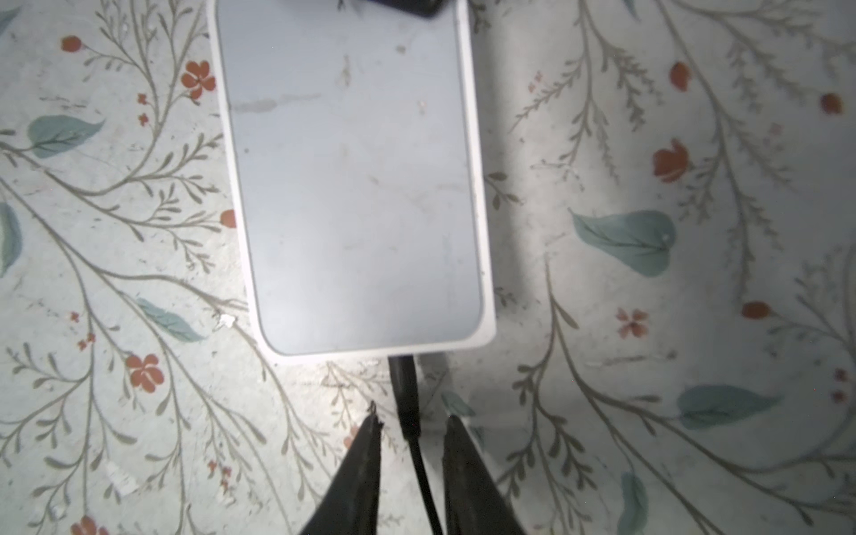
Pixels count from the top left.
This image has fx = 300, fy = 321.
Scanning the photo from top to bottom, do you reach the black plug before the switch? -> no
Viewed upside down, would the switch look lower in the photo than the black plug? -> yes
